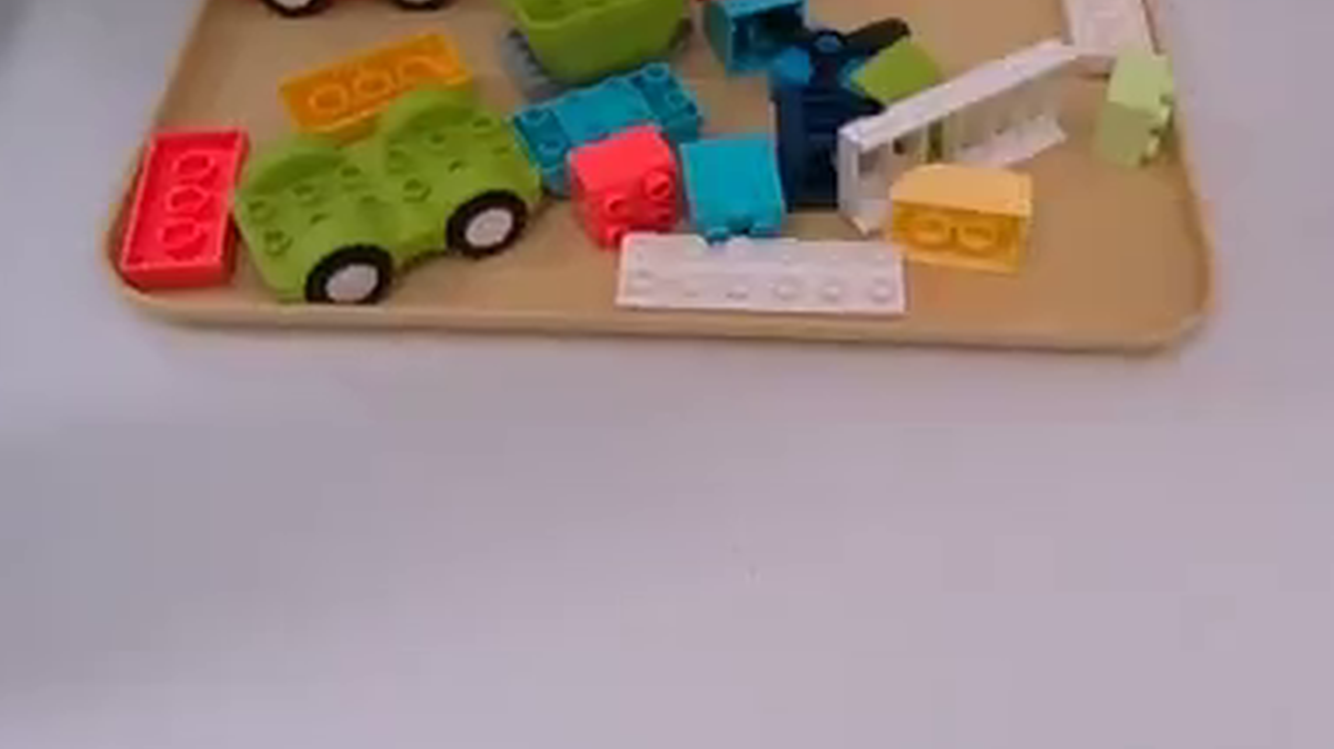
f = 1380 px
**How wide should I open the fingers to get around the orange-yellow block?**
about 1.9 inches

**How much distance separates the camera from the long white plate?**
about 18.2 inches

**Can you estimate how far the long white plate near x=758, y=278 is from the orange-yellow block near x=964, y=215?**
about 2.9 inches

